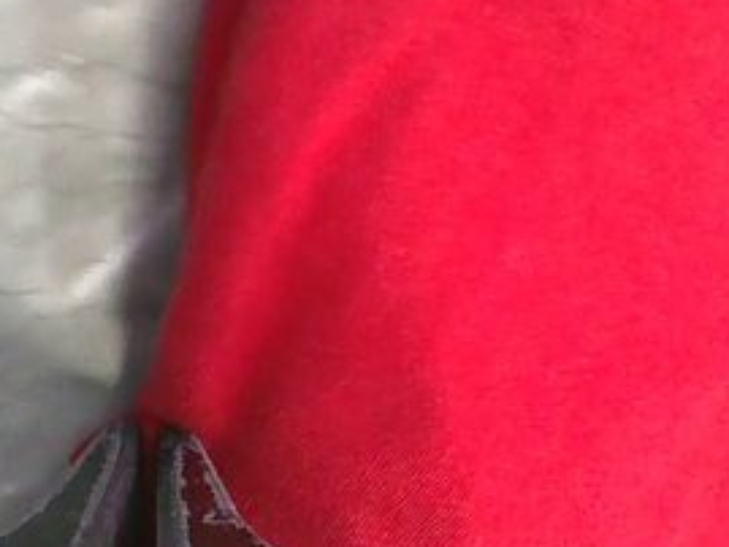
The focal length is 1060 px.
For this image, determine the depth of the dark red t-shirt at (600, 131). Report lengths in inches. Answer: 6.9 inches
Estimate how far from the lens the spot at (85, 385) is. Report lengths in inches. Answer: 5.6 inches
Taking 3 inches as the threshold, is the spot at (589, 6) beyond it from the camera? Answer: yes
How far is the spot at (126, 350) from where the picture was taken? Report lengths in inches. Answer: 5.7 inches
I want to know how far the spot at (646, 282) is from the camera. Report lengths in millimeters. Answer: 192 millimeters
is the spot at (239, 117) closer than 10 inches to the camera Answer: yes
